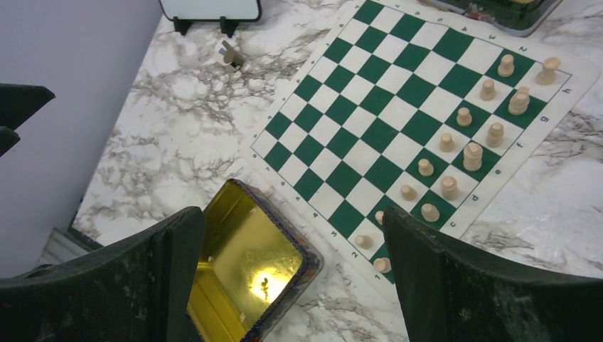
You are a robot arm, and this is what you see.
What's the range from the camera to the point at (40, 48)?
624 mm
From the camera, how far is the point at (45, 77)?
638 mm
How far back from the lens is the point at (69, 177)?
706 mm
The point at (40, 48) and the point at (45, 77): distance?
55 mm
